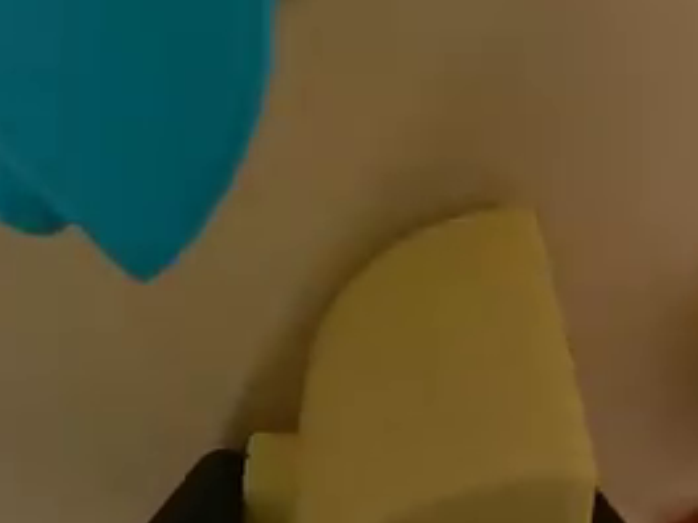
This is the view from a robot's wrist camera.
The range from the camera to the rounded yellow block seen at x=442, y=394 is 2.9 inches.
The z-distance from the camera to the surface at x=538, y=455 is 2.7 inches.
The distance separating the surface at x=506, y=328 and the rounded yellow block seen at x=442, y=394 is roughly 0.3 inches.
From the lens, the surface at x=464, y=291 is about 3.2 inches away.
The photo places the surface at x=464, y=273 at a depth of 3.3 inches.
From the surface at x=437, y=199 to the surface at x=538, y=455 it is 1.1 inches.
